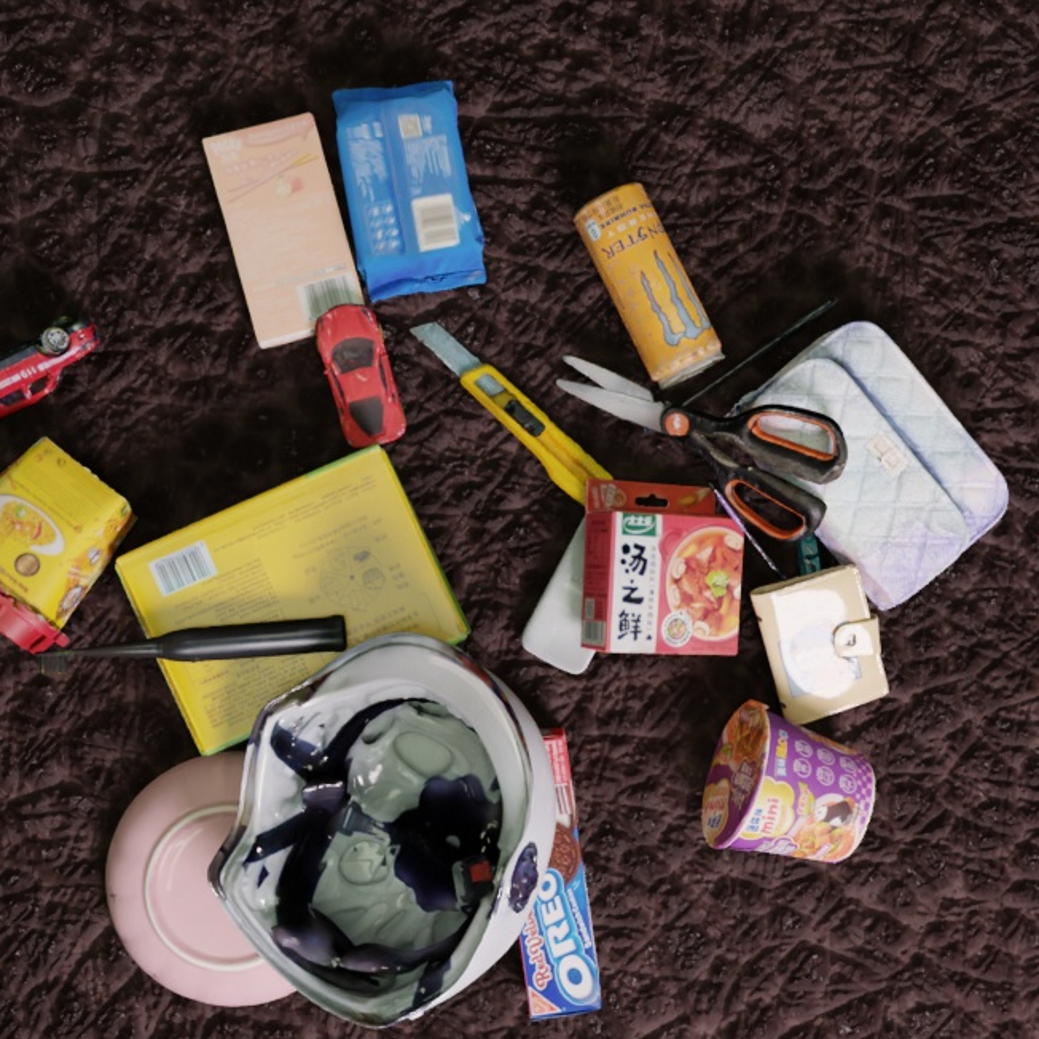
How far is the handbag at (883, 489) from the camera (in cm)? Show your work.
Edge pixels: (790, 359), (954, 562)
True size across the line of sight ≈ 19.5 cm
Apparent size = √((954 - 790)² + (562 - 359)²) = 261 px
Focal length ≈ 1460 px
Depth = focal length · true size / apparent size = 1460 · 19.5 / 261 = 109.1 cm
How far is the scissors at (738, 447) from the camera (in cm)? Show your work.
Edge pixels: (557, 383), (847, 451)
True size across the line of sight ≈ 21.9 cm
Apparent size = √((847 - 557)² + (451 - 383)²) = 298 px
Depth = focal length · true size / apparent size = 1460 · 21.9 / 298 = 107.3 cm
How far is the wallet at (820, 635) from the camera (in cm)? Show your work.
Edge pixels: (804, 574), (842, 712)
True size across the line of sight ≈ 10.7 cm
Apparent size = √((842 - 804)² + (712 - 574)²) = 143 px
Depth = focal length · true size / apparent size = 1460 · 10.7 / 143 = 109.2 cm
